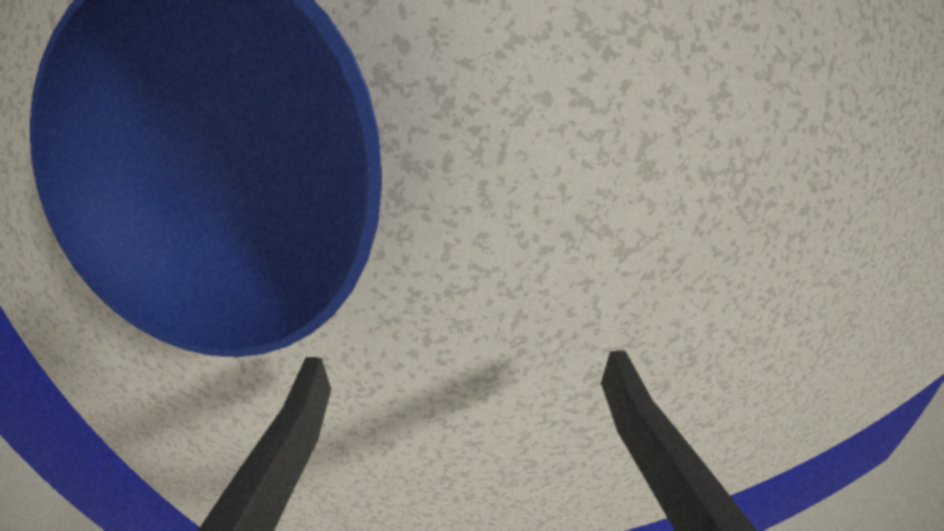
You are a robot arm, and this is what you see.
**Question:** Please say if the bowl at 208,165 is on the left or right of the tool.
**Answer:** left

**Question:** Please say if the surface at 342,339 is on the left or right of the tool.
**Answer:** left

**Question:** Please say if the surface at 328,103 is on the left or right of the tool.
**Answer:** left

**Question:** Please say if the surface at 53,356 is on the left or right of the tool.
**Answer:** left

**Question:** tcp to the surface at 53,356 along the approach axis, how far
Answer in meters.
**Answer:** 0.015 meters

**Question:** How far does the camera sit from the bowl, in meters?
**Answer:** 0.111 meters

